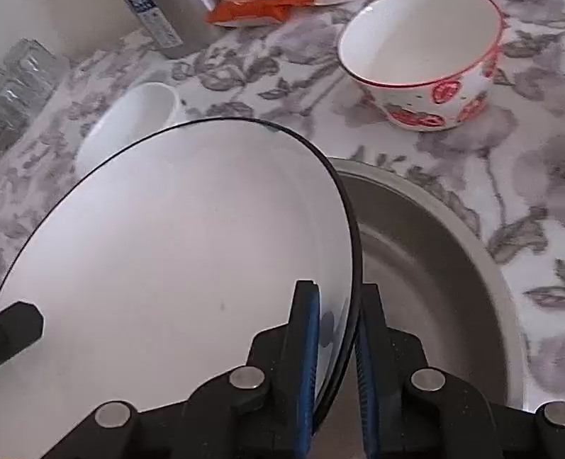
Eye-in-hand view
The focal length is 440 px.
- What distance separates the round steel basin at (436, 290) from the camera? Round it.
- 18 centimetres
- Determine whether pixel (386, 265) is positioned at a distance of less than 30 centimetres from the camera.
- yes
